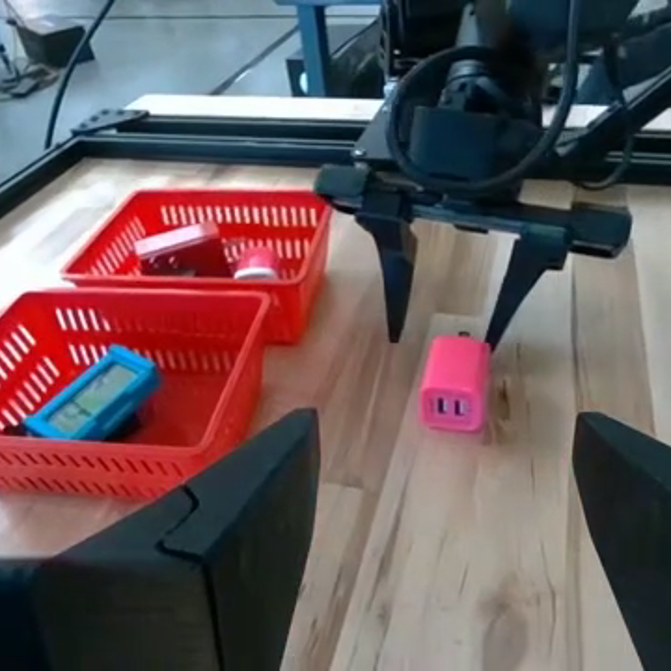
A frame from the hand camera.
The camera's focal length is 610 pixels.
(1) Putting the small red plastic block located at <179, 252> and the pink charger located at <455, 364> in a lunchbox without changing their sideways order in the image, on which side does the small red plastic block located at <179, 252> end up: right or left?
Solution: left
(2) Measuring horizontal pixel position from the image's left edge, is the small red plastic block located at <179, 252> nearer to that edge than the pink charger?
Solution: yes
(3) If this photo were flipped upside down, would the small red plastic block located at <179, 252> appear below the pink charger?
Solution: yes
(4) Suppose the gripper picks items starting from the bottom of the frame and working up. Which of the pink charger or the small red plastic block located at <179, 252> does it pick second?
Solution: the small red plastic block
